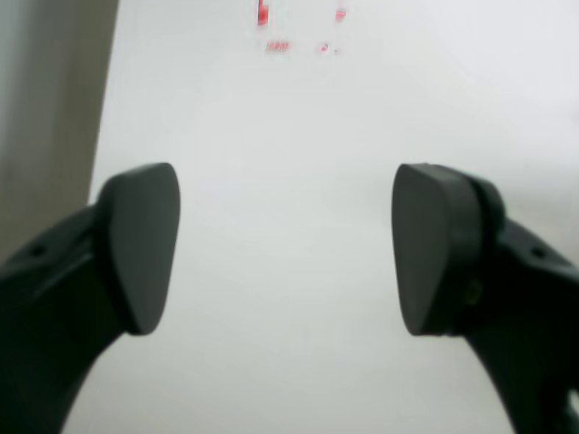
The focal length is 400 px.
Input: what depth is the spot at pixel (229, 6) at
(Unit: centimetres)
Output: 40.0
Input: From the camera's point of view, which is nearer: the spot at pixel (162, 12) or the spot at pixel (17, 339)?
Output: spot at pixel (17, 339)
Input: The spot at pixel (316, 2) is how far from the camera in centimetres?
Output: 39.2
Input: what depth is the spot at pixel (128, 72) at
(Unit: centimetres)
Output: 39.0
